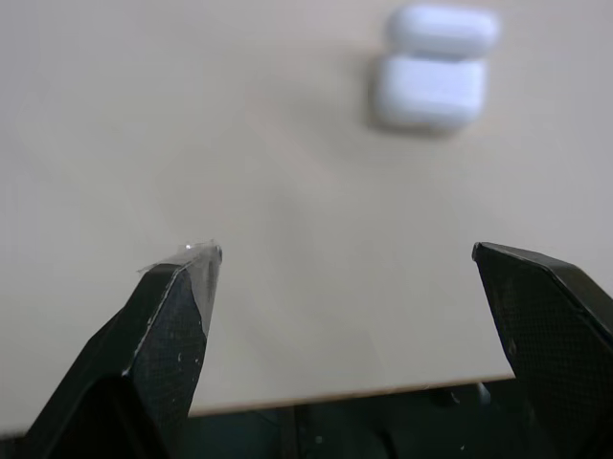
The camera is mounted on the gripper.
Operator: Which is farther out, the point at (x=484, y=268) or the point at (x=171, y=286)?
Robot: point at (x=484, y=268)
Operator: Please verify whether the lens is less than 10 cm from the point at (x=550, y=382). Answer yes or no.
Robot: yes
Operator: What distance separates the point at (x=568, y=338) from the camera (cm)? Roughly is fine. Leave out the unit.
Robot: 7
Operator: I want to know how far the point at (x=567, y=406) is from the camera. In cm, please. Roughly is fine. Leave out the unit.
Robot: 7
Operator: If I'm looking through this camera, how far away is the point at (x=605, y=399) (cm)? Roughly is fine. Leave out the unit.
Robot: 6
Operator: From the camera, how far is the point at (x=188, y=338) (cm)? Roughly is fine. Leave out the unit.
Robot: 8
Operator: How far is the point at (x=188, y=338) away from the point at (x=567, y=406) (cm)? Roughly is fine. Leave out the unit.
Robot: 7
